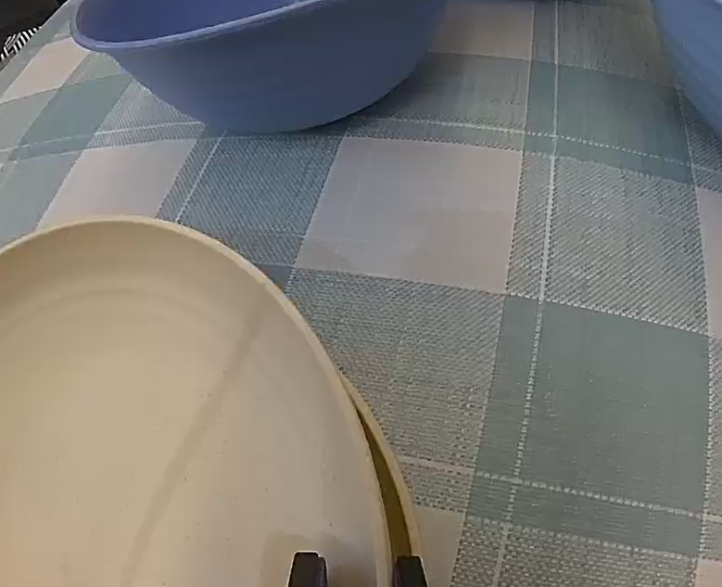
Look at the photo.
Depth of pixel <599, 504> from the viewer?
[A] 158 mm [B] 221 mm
A

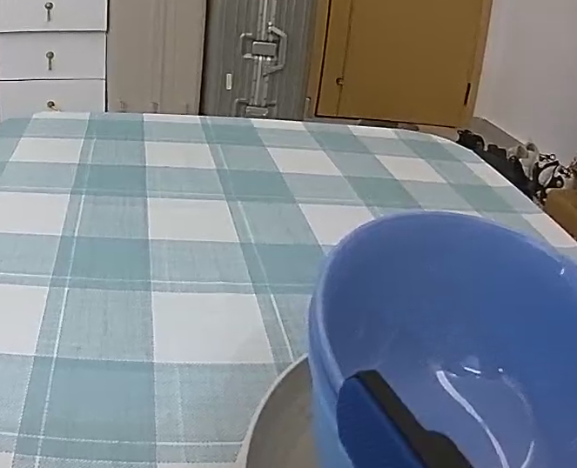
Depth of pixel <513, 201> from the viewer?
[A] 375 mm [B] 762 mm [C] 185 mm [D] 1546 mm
B

